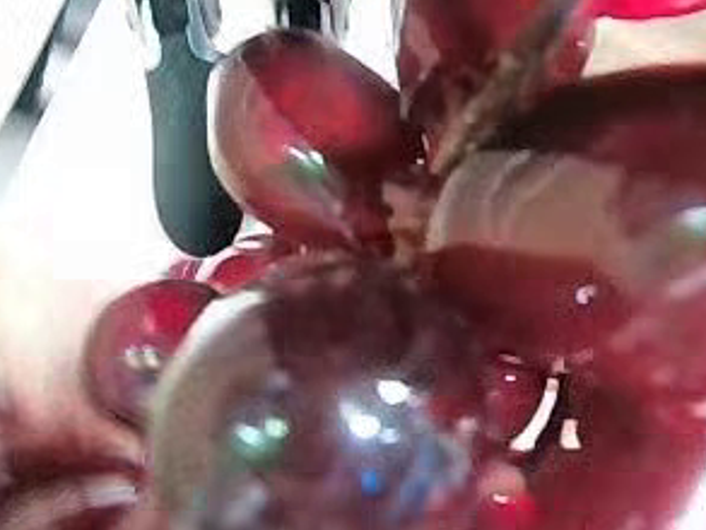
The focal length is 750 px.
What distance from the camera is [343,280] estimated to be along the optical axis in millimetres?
71

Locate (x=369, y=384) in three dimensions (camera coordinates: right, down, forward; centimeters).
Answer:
(0.1, 1.0, 6.6)

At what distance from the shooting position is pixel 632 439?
73mm

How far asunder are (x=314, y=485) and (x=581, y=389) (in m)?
0.028

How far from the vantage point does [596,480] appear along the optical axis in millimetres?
74

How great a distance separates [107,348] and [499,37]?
5.8 cm

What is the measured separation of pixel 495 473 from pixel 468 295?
0.057ft

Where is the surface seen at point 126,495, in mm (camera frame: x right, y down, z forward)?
(-24, 24, 84)

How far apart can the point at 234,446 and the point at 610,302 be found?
3.5cm

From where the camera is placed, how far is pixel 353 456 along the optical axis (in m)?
0.066

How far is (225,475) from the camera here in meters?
0.067

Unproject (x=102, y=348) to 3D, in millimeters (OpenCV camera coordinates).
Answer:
(-30, 10, 93)

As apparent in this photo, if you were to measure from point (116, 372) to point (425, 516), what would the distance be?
0.136 feet

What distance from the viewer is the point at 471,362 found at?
71mm

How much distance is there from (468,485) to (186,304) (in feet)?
0.130

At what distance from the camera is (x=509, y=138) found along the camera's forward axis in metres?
0.070

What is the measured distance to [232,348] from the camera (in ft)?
0.222

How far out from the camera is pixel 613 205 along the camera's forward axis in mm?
65
